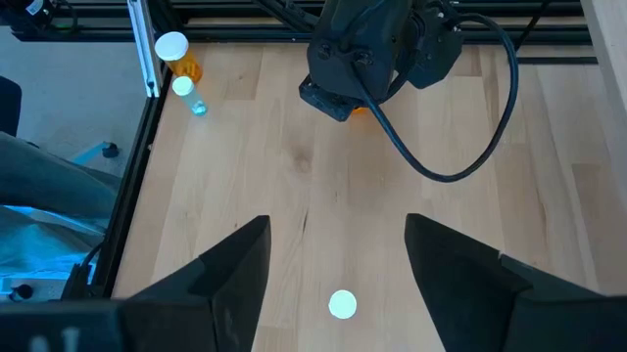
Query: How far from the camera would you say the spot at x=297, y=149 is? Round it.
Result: 17 inches.
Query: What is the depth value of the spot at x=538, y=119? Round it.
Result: 17 inches.
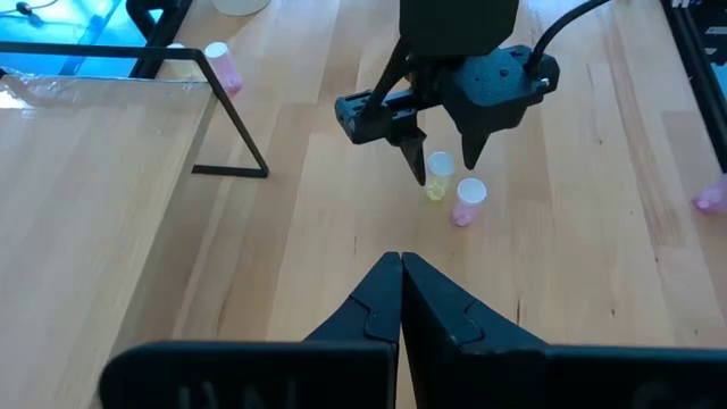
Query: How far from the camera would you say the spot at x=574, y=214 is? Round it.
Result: 15 inches.
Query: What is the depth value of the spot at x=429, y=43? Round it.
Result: 8 inches.
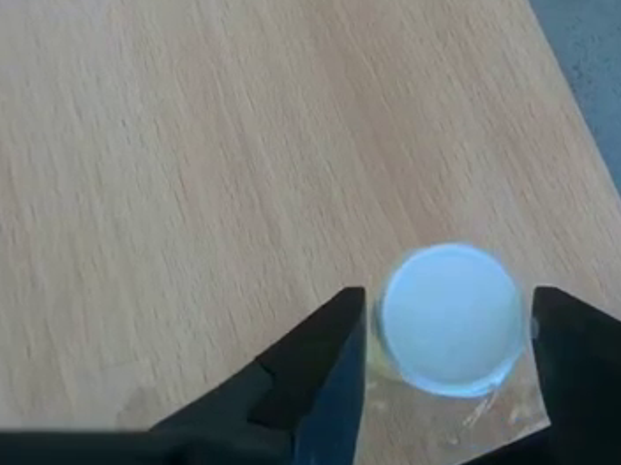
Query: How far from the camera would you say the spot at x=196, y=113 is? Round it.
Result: 7 inches.
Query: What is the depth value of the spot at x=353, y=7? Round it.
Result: 7 inches.
